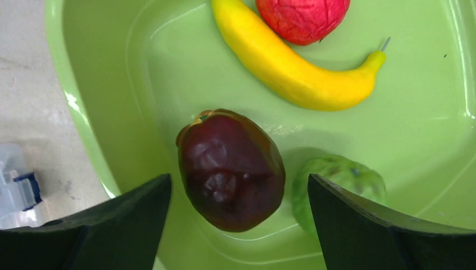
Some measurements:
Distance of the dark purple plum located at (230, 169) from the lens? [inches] 5.8 in
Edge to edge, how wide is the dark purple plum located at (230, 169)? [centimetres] 8.1 cm
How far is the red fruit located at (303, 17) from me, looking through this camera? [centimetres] 16.6 cm
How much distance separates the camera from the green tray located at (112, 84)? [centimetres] 15.7 cm
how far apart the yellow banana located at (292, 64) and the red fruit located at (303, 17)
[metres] 0.033 m
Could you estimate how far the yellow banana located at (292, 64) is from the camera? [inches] 7.3 in
